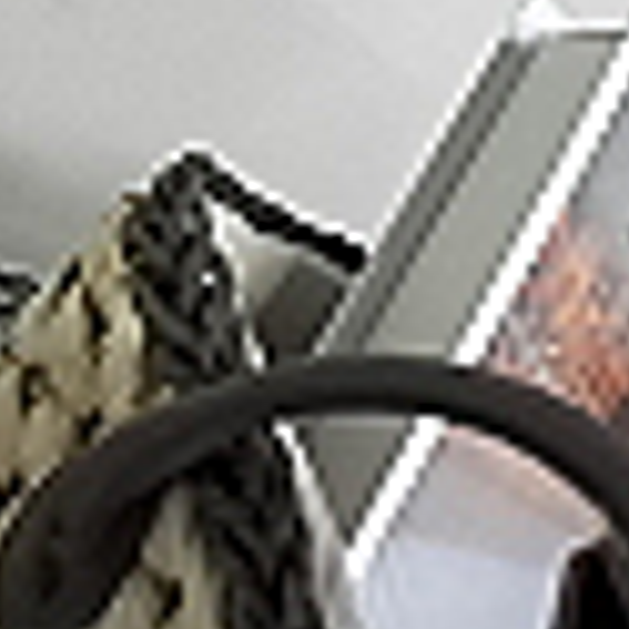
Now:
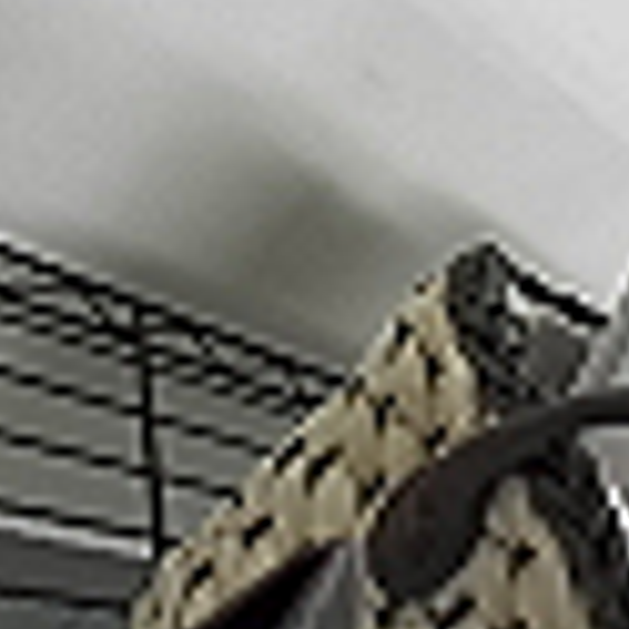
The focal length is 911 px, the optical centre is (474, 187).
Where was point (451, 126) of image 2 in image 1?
[161, 37]
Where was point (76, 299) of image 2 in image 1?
out of view
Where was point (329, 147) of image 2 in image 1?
[24, 58]
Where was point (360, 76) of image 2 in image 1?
out of view
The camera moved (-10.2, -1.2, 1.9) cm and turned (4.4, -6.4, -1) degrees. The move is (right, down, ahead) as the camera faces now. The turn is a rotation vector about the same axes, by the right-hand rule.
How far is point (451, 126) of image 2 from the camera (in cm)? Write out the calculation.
Same point in image 1: (161, 37)
Lens distortion: small
Without the rotation = (161, 37) rotated by (-4.4, 6.4, 1) degrees = (275, 107)
Disparity in x = 275 - 451 = -176 px
Pixels from centre = 275 - 474 = -199 px
Depth = (focal length * move right - pixels from centre * move ahead) / disparity = (911 * (-10.2) - (-199) * 1.9) / (-176) = (-9292.2 - (-378.1)) / (-176) = -8914.1 / (-176) = 50.6 cm
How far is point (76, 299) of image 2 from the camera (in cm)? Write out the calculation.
Same point in image 1: out of view, so can't triangulate
Estimated depth ~ 44.8 cm
